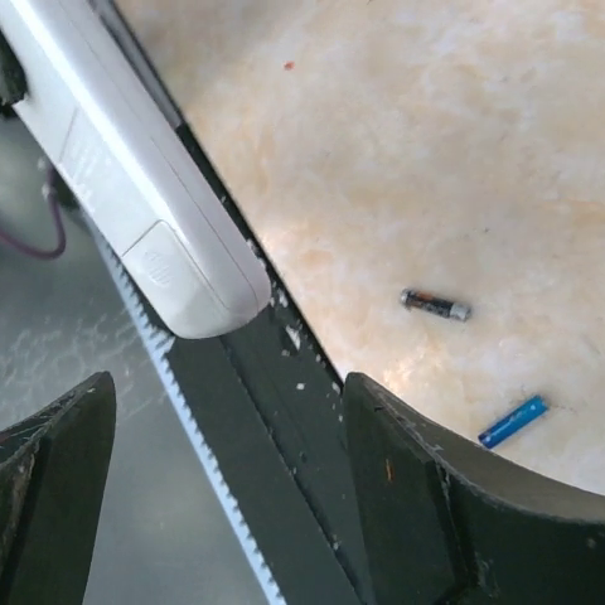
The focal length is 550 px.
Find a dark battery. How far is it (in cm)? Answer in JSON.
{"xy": [416, 299], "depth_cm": 34.5}
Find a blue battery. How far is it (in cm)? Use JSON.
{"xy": [528, 412], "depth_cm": 30.8}
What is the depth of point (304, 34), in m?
0.404
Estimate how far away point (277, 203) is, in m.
0.408
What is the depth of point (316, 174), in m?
0.393
